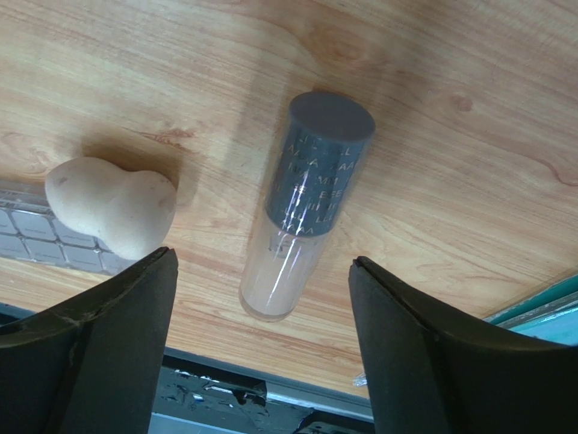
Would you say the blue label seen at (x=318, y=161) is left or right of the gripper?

right

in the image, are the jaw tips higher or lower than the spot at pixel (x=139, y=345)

higher

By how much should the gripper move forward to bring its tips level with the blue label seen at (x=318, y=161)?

about 1.3cm

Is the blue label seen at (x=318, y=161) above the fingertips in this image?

yes

